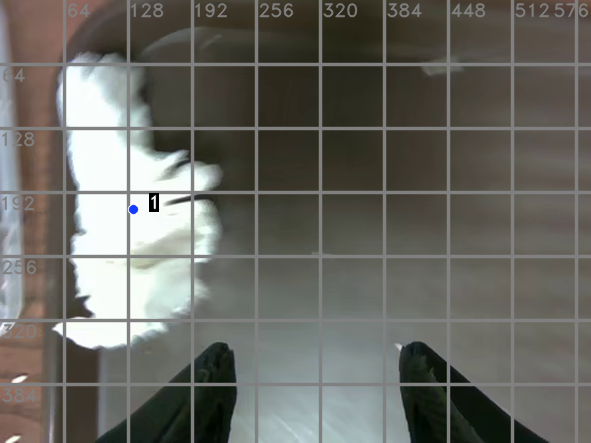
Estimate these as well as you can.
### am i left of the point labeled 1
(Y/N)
N

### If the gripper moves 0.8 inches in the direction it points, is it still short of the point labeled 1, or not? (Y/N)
Y

